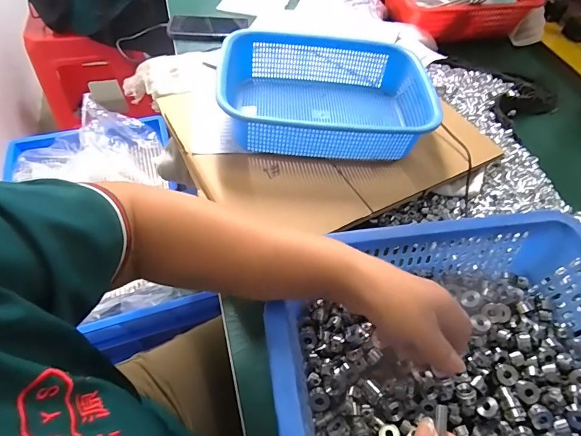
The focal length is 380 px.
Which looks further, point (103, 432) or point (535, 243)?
point (535, 243)

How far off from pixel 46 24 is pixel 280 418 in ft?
5.046

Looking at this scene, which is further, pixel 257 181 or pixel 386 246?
pixel 257 181

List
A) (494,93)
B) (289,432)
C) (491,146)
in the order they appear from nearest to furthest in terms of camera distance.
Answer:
(289,432) → (491,146) → (494,93)

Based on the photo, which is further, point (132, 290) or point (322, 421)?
point (132, 290)

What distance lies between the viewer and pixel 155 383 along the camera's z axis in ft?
1.674

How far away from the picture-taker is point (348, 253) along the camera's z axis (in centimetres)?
30.4

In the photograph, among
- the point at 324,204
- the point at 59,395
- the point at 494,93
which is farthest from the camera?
the point at 494,93

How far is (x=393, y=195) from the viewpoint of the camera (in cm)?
48.4

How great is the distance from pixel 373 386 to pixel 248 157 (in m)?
0.312

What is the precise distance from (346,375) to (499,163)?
41.3 cm

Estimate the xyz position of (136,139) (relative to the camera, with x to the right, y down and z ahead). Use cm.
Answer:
(-43.0, -22.0, 107.2)

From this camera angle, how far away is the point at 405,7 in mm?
739

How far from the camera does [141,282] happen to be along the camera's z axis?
85.1cm

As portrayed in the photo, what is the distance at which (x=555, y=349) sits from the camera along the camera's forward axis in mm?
381

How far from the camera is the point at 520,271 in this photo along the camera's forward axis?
44.7 cm

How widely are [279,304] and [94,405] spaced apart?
157mm

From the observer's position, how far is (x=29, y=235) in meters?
0.231

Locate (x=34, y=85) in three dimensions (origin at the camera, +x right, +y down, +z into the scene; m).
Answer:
(-1.184, -0.614, 1.785)

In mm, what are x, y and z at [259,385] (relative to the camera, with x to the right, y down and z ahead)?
(-32, 179, 404)

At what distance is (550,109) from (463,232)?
481 millimetres

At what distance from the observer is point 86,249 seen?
265 millimetres

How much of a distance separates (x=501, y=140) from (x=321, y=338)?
464 mm
